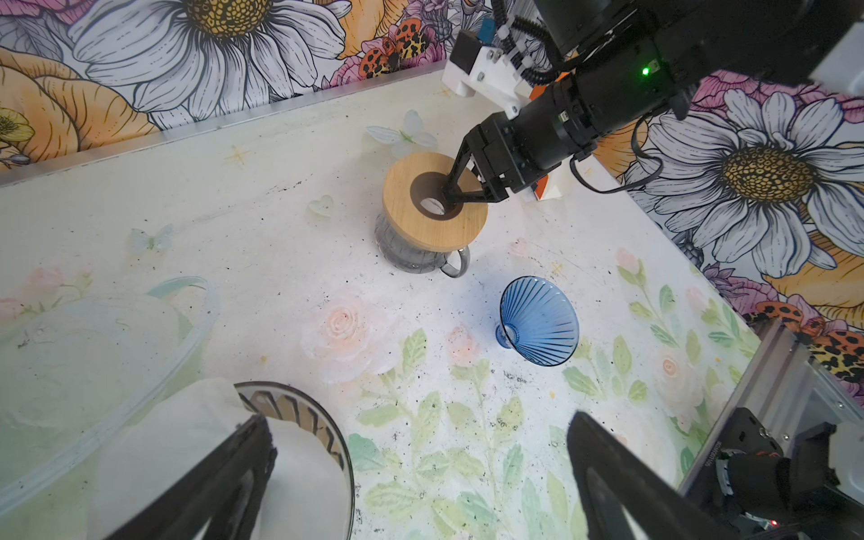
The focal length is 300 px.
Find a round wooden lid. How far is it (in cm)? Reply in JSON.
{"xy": [418, 173], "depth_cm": 34.2}
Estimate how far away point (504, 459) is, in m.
0.343
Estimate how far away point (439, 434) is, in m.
0.337
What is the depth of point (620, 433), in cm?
38.7
